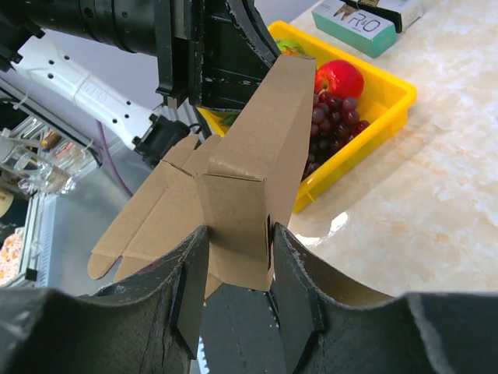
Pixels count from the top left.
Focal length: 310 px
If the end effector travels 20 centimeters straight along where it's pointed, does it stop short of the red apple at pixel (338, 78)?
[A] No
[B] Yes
[B] Yes
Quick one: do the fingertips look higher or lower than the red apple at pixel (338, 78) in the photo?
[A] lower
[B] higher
[A] lower
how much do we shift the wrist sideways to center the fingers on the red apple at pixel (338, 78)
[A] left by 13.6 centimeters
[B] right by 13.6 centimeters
[B] right by 13.6 centimeters
